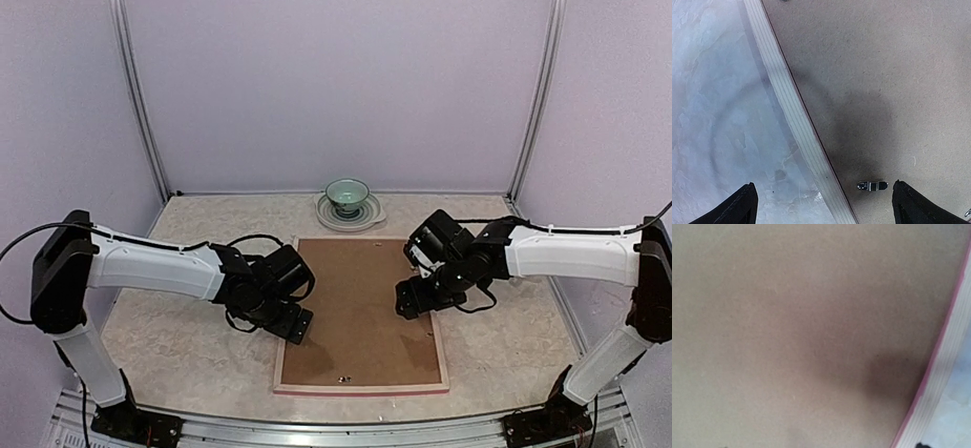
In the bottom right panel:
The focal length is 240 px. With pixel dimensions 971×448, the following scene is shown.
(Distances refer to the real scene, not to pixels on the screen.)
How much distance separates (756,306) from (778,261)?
1.33 inches

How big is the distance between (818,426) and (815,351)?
0.052 metres

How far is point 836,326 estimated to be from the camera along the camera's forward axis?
15.3 centimetres

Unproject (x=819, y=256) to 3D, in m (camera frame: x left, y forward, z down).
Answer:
(0.001, 0.153, -0.052)

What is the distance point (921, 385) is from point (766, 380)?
0.103 meters

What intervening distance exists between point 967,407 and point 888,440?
65mm

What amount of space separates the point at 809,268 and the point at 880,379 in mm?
86

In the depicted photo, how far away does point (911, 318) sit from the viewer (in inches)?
5.77

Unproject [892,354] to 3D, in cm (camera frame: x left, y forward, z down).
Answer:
(-4.5, 14.9, 1.2)

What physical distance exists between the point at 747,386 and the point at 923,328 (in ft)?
0.412

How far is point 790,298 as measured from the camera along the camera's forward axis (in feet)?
0.514

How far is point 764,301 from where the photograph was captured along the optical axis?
0.159 m

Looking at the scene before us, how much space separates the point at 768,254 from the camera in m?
0.158

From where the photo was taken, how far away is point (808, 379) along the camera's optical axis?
0.157m

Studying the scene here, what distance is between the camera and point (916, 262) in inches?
5.70

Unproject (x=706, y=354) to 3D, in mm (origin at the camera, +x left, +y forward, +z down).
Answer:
(85, 167, 14)

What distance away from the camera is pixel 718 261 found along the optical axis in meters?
0.163

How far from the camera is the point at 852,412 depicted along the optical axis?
6.06 inches
